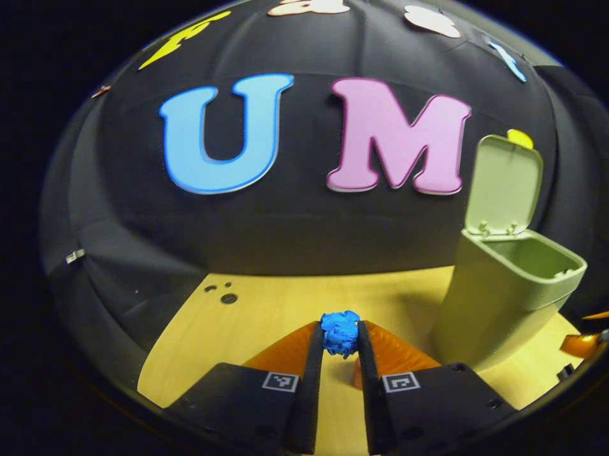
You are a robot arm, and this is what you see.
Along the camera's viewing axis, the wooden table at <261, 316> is 47.4 cm out.
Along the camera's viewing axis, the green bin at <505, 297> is 13.3 cm out.
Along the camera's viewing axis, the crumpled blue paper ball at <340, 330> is 11.9 cm out.
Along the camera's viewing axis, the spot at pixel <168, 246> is 54.9 cm out.
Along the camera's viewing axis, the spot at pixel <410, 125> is 35.3 cm out.
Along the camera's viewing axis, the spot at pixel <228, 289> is 59.4 cm out.
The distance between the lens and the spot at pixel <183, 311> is 48.2 cm.
